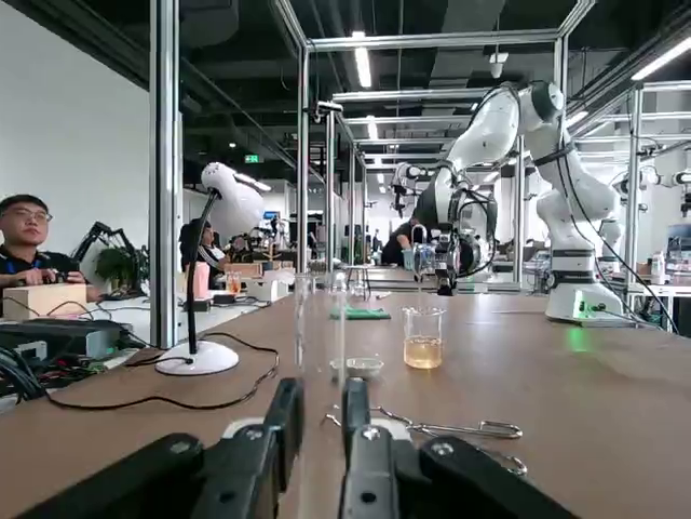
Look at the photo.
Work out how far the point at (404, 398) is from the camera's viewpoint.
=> The z-distance from the camera to the point at (404, 398) is 58.7 cm.
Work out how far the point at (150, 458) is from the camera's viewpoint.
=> The z-distance from the camera to the point at (150, 458) is 9.8 cm.
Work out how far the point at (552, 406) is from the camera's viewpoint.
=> The z-distance from the camera to the point at (552, 406) is 55.9 cm.
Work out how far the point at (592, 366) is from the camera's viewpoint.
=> The z-distance from the camera to the point at (592, 366) is 74.9 cm.
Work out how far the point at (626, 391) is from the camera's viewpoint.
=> The z-distance from the camera to the point at (626, 391) is 61.4 cm.
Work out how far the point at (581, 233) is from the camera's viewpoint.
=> The z-distance from the camera to the point at (581, 233) is 119.3 cm.
